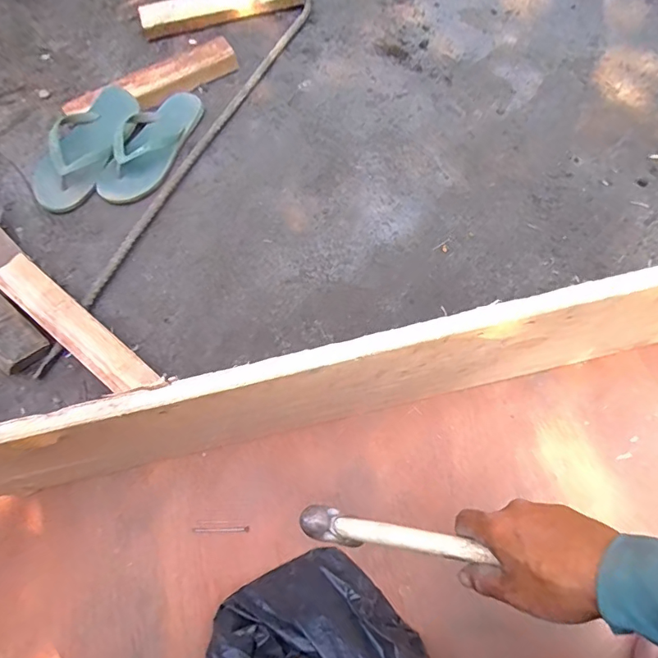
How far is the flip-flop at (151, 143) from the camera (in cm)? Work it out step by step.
Edge pixels: (180, 92), (113, 204)
Physical size ≈ 24.0 cm
Size in pixels = sqrt((180 - 113)^2 + (204 - 92)^2) = 131 px
Focal length ≈ 470 px
Distance from the camera = focal length * physical size / size in pixels = 470 * 24.0 / 131 = 86.1 cm
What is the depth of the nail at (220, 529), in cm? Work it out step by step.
Edge pixels: (192, 530), (249, 529)
Physical size ≈ 6.9 cm
Size in pixels = sqrt((249 - 192)^2 + (530 - 529)^2) = 57 px
Distance from the camera = focal length * physical size / size in pixels = 470 * 6.9 / 57 = 56.9 cm
